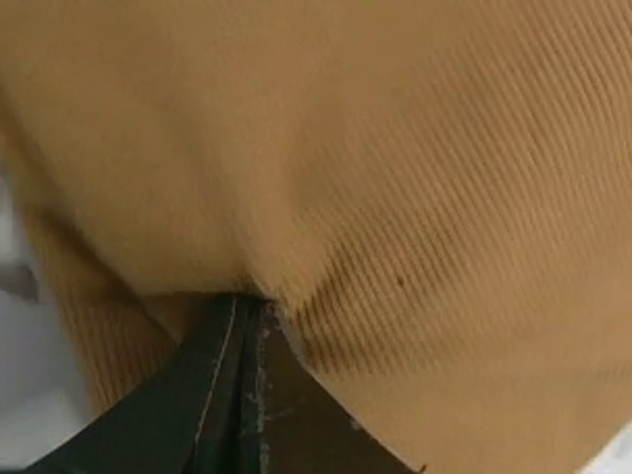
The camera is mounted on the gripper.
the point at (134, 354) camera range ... 0.14 m.
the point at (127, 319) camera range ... 0.14 m.
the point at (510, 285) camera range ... 0.15 m.
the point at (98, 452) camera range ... 0.08 m.
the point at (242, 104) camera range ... 0.13 m.
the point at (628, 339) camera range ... 0.19 m.
